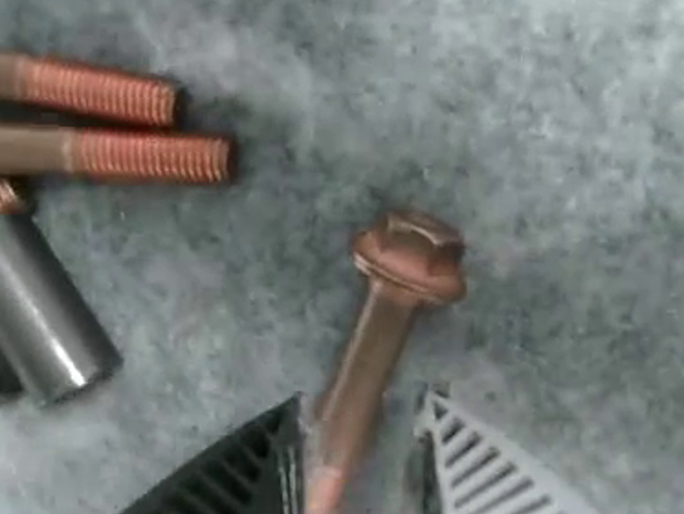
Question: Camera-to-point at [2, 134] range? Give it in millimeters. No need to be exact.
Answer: 153 millimeters.

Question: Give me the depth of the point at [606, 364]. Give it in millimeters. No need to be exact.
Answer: 135 millimeters.

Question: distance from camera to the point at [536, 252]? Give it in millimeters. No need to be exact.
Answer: 137 millimeters.

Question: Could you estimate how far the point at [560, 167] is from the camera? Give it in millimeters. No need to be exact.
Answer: 135 millimeters.

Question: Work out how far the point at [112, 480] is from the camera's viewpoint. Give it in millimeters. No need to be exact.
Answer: 166 millimeters.

